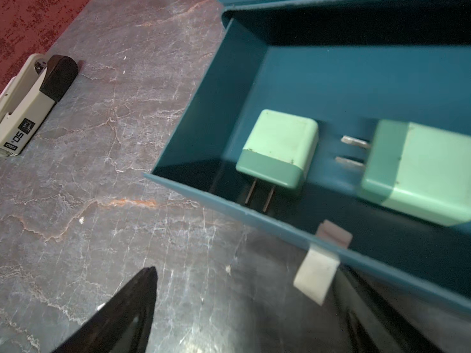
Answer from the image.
tool tip to the teal plug near <422, 177>:
3.7 inches
